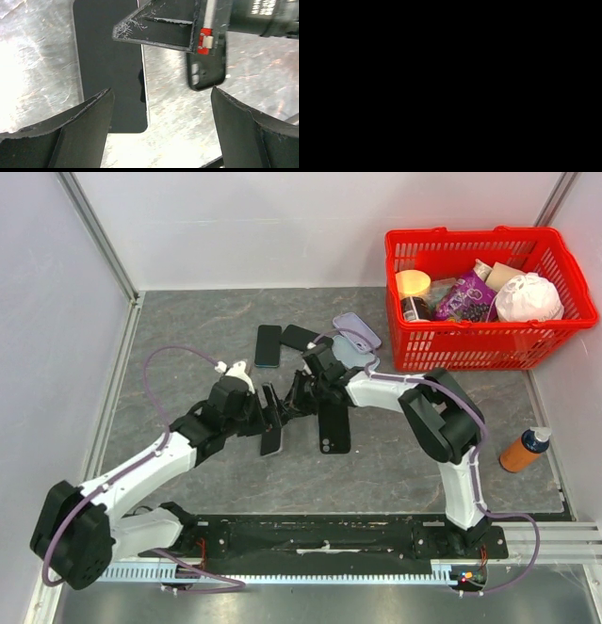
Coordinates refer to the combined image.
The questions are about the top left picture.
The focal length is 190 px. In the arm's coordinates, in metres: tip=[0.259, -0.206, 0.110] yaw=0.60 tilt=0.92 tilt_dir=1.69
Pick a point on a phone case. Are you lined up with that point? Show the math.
Phone case: at (206, 73)
Spot straight below the gripper: (122, 77)
Gap right in the picture ≈ 0.141 m
Gap up in the picture ≈ -0.004 m
Picture right, in the arm's axes = (cos(yaw), sin(yaw)) = (cos(0.60), sin(0.60)) = (0.825, 0.565)
Picture up, in the arm's axes = (-sin(yaw), cos(yaw)) = (-0.565, 0.825)
Move = gap right × picture right + gap up × picture up = 0.141 × (0.825, 0.565) + (-0.004) × (-0.565, 0.825) = (0.119, 0.076) m
Target = tip + move = (0.259, -0.206) + (0.119, 0.076) = (0.378, -0.130) m
Length of the move = √(0.119² + 0.076²) = 0.141 m
Lined up (within 0.02 m)? 0.141 ≥ 0.02, so no
